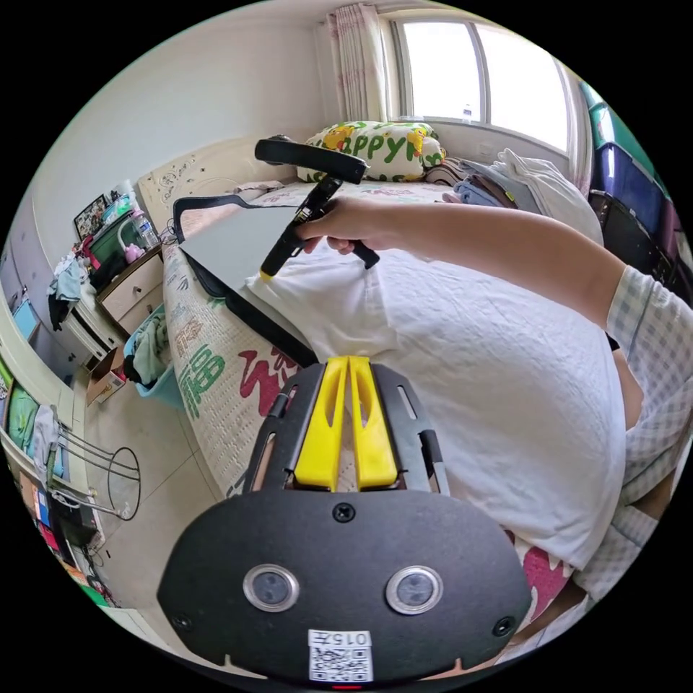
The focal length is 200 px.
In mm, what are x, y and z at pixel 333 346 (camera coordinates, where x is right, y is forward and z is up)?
(-19, 226, 9)

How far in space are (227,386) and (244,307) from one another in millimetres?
140

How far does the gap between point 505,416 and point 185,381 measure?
1.365 ft

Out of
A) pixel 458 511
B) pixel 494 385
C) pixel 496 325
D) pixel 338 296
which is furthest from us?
pixel 338 296

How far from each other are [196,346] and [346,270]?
0.286 m

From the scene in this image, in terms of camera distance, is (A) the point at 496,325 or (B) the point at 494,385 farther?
(A) the point at 496,325

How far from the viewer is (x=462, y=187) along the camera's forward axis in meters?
0.436

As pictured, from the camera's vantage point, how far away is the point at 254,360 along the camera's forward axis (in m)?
0.241

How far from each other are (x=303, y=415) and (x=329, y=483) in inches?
1.21

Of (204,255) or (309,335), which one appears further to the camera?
(204,255)

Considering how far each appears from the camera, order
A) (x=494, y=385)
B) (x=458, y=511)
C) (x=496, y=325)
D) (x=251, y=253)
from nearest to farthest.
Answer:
(x=458, y=511) < (x=494, y=385) < (x=496, y=325) < (x=251, y=253)

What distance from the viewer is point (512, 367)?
0.182 metres

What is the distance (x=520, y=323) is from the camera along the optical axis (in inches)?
8.57

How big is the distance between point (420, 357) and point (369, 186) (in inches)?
47.23

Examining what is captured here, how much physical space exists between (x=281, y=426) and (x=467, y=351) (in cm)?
20.4

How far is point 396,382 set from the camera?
0.324ft

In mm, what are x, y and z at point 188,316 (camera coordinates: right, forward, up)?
(-342, 346, 79)

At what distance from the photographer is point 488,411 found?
0.161 m

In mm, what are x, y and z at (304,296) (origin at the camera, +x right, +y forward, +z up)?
(-67, 292, 86)

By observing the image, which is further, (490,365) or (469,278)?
(469,278)

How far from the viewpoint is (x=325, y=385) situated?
0.099 metres

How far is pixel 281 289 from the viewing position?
310 millimetres

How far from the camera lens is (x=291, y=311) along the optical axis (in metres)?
0.272
